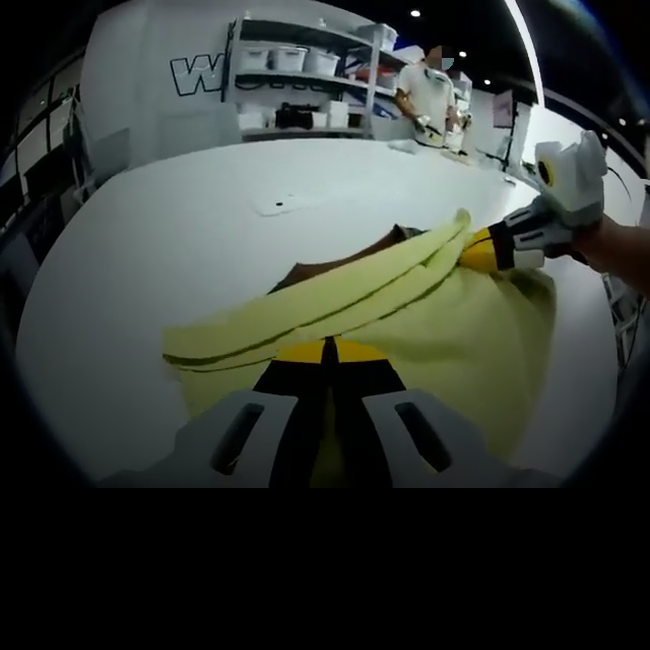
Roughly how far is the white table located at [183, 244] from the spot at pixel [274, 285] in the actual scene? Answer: The distance is about 4.8 in.
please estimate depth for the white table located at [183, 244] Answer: Depth: 7.6 in.
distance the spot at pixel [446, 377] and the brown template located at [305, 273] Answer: Roughly 5.1 in in a straight line.
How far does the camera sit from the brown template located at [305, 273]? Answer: About 6.8 in.
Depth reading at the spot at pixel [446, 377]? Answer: Depth: 3.9 in.
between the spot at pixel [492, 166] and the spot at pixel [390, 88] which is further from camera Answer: Farther: the spot at pixel [390, 88]
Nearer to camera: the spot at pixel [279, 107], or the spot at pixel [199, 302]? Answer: the spot at pixel [199, 302]
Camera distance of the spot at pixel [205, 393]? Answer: Maybe 3.2 in.
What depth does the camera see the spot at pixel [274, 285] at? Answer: 6.5 in or so.
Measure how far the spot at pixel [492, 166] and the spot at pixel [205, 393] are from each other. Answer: That's roughly 81.6 in.
